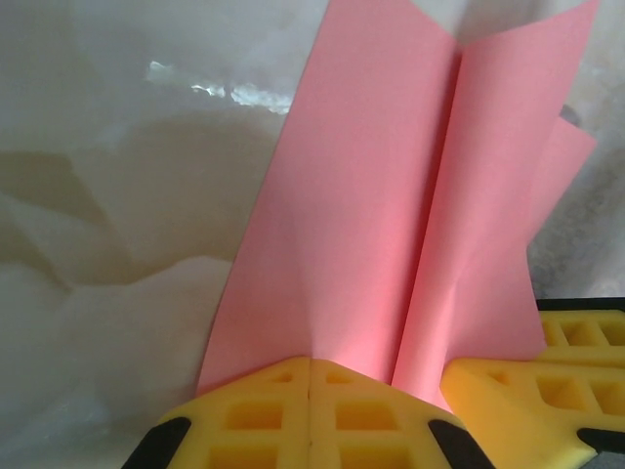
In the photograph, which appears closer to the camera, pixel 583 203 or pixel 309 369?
pixel 309 369

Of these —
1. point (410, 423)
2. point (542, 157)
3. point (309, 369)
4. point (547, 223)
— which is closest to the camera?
point (410, 423)

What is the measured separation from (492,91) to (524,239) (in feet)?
0.176

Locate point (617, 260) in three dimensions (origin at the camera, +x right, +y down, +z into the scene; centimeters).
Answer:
(15.3, 1.1, 18.6)

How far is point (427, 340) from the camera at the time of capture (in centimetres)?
10.3

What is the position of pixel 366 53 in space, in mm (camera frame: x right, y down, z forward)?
(10, -31, 64)

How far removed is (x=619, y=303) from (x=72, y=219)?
0.139 m

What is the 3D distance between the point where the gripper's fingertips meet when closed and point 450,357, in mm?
42

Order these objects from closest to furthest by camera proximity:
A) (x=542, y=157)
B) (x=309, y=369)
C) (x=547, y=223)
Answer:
1. (x=309, y=369)
2. (x=542, y=157)
3. (x=547, y=223)

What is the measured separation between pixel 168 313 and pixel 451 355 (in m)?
0.079

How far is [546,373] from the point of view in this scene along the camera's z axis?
3.68 inches

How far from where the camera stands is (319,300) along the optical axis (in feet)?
0.274

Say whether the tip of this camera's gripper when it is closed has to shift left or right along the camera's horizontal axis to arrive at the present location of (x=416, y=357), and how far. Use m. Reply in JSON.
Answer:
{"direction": "right", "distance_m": 0.030}

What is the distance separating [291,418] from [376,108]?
56 mm

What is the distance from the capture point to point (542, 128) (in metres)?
0.094

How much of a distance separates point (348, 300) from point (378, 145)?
36mm

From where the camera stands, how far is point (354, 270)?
0.085 metres

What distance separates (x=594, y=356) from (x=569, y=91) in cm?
6.8

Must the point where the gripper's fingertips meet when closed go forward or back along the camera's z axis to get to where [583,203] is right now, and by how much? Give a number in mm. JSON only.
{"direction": "forward", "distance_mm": 42}

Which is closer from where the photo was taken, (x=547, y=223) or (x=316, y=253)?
(x=316, y=253)

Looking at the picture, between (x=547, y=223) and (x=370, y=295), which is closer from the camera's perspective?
(x=370, y=295)

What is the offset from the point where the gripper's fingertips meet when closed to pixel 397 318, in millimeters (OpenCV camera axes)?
(24, -13, 9)

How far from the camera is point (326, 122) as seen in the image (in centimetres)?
6.6

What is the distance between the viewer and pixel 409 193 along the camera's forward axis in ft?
0.276

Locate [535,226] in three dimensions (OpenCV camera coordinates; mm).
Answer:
(73, -4, 122)

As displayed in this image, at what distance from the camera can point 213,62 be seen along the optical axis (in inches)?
2.06

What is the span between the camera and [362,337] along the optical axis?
0.320 feet
